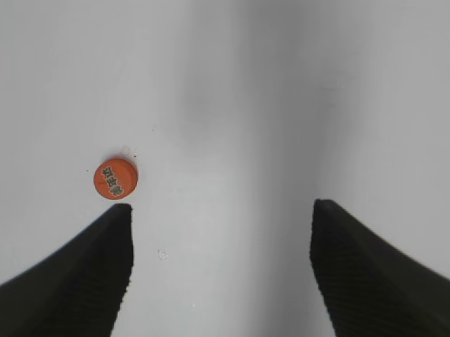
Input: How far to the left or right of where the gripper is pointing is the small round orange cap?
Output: left 7.4 cm
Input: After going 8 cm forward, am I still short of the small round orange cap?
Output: yes
